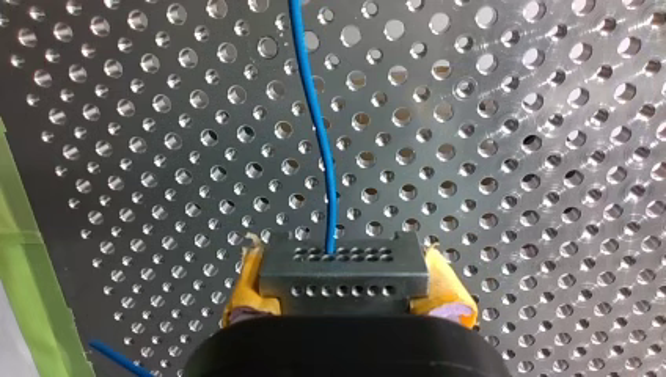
| 3D distance between pixel 46,104 and pixel 255,88 (centimeters) | 11.3 |
| pixel 255,88 camera distance (centimeters) | 23.4 |
| distance from camera to pixel 204,318 (centimeters) | 29.9 |
| deeper of pixel 46,104 and pixel 278,266 | pixel 46,104 |
| excess range of pixel 214,280 relative to pixel 329,341 (centimeters) | 20.8 |
| pixel 190,123 depth estimate (centimeters) | 24.6 |
